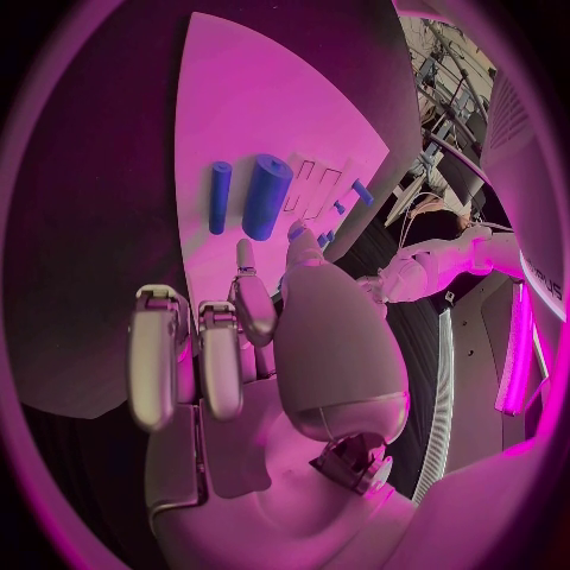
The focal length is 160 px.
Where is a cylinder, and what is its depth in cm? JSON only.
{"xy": [272, 177], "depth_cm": 10.9}
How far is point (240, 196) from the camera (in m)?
0.141
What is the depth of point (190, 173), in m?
0.094
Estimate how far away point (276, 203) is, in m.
0.127
